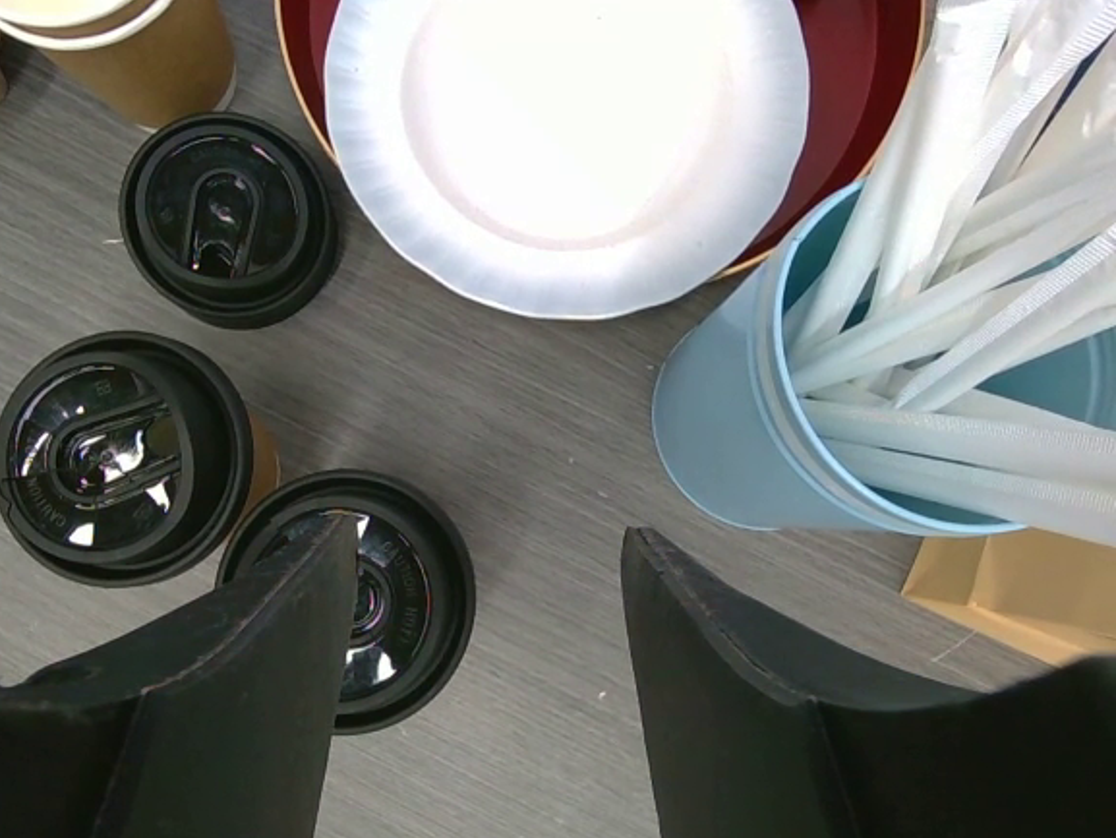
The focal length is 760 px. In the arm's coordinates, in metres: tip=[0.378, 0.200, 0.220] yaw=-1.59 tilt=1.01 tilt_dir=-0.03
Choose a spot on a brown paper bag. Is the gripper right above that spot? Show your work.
Brown paper bag: pixel (1035, 589)
Going straight down, the gripper lands at: (489, 551)
Offset right in the image ≈ 0.199 m
Offset up in the image ≈ -0.013 m
Image right, in the arm's axes = (cos(yaw), sin(yaw)) = (cos(-1.59), sin(-1.59)) = (-0.019, -1.000)
Image up, in the arm's axes = (-sin(yaw), cos(yaw)) = (1.000, -0.019)
Move = offset right * image right + offset up * image up = 0.199 * (-0.019, -1.000) + (-0.013) * (1.000, -0.019) = (-0.017, -0.199) m
New position = tip + move = (0.378, 0.200) + (-0.017, -0.199) = (0.361, 0.001) m
Distance to move = sqrt((-0.017)^2 + (-0.199)^2) = 0.200 m
Lined up (within 0.02 m)? 0.200 >= 0.02, so no
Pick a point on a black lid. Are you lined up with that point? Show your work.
Black lid: pixel (229, 225)
Going straight down, the gripper lands at: (489, 551)
Offset right in the image ≈ -0.112 m
Offset up in the image ≈ 0.136 m
Image right, in the arm's axes = (cos(yaw), sin(yaw)) = (cos(-1.59), sin(-1.59)) = (-0.019, -1.000)
Image up, in the arm's axes = (-sin(yaw), cos(yaw)) = (1.000, -0.019)
Move = offset right * image right + offset up * image up = -0.112 * (-0.019, -1.000) + 0.136 * (1.000, -0.019) = (0.138, 0.109) m
New position = tip + move = (0.378, 0.200) + (0.138, 0.109) = (0.516, 0.309) m
Distance to move = sqrt(0.138^2 + 0.109^2) = 0.176 m
Lined up (within 0.02 m)? 0.176 >= 0.02, so no
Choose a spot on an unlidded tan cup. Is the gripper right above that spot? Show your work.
Unlidded tan cup: pixel (155, 60)
Going straight down, the gripper lands at: (489, 551)
Offset right in the image ≈ -0.135 m
Offset up in the image ≈ 0.192 m
Image right, in the arm's axes = (cos(yaw), sin(yaw)) = (cos(-1.59), sin(-1.59)) = (-0.019, -1.000)
Image up, in the arm's axes = (-sin(yaw), cos(yaw)) = (1.000, -0.019)
Move = offset right * image right + offset up * image up = -0.135 * (-0.019, -1.000) + 0.192 * (1.000, -0.019) = (0.195, 0.131) m
New position = tip + move = (0.378, 0.200) + (0.195, 0.131) = (0.573, 0.331) m
Distance to move = sqrt(0.195^2 + 0.131^2) = 0.235 m
Lined up (within 0.02 m)? 0.235 >= 0.02, so no
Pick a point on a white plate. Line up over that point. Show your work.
White plate: pixel (567, 151)
Going straight down, the gripper lands at: (489, 551)
Offset right in the image ≈ 0.034 m
Offset up in the image ≈ 0.183 m
Image right, in the arm's axes = (cos(yaw), sin(yaw)) = (cos(-1.59), sin(-1.59)) = (-0.019, -1.000)
Image up, in the arm's axes = (-sin(yaw), cos(yaw)) = (1.000, -0.019)
Move = offset right * image right + offset up * image up = 0.034 * (-0.019, -1.000) + 0.183 * (1.000, -0.019) = (0.182, -0.037) m
New position = tip + move = (0.378, 0.200) + (0.182, -0.037) = (0.560, 0.163) m
Distance to move = sqrt(0.182^2 + (-0.037)^2) = 0.186 m
Lined up to begin with (within 0.02 m)? 0.186 >= 0.02, so no
